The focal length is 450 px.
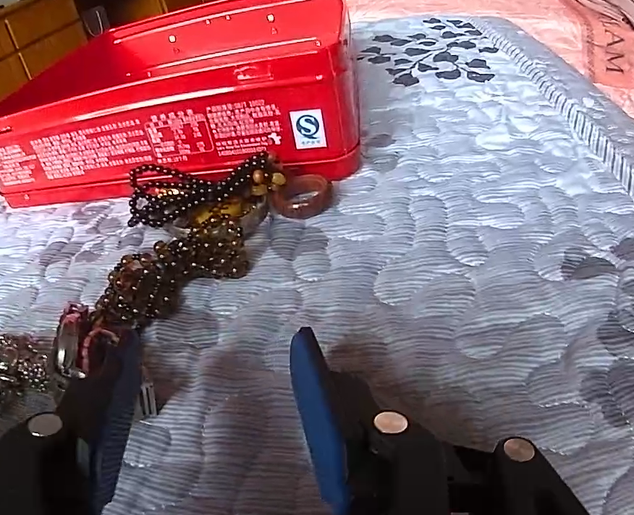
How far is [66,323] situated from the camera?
137mm

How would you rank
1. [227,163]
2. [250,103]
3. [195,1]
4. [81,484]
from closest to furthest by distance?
1. [81,484]
2. [250,103]
3. [227,163]
4. [195,1]

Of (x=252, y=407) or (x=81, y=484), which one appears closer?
(x=81, y=484)

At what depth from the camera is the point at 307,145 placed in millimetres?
210

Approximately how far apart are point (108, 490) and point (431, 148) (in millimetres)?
216

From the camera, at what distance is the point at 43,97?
28.9 cm

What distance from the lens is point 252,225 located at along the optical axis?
195mm

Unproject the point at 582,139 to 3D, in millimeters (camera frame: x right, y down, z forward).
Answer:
(158, -62, 218)

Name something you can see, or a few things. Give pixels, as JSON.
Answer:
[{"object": "ring", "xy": [307, 197]}]

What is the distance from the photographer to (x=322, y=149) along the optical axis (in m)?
0.21

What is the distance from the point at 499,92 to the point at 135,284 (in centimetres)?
25.7

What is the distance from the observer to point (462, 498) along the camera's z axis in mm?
72

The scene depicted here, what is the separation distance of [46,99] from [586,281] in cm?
37.6

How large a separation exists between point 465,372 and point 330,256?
75mm

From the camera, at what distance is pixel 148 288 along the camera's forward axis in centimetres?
16.6

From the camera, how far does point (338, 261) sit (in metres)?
0.18

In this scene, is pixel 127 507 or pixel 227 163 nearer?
pixel 127 507

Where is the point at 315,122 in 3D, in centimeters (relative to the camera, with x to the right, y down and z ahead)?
(0.1, -6.2, 20.1)
